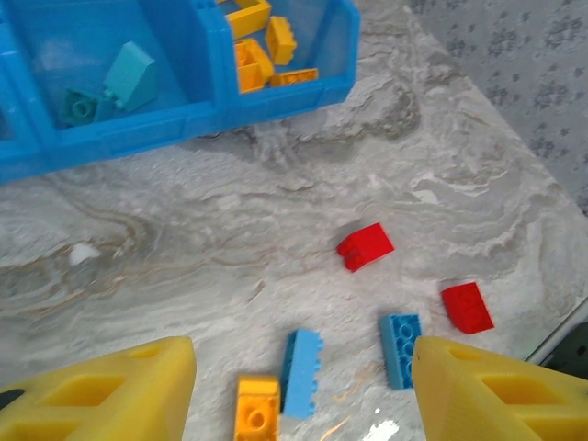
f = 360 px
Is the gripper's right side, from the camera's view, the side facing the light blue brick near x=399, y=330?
yes
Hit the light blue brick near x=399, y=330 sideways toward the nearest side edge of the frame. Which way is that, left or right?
right
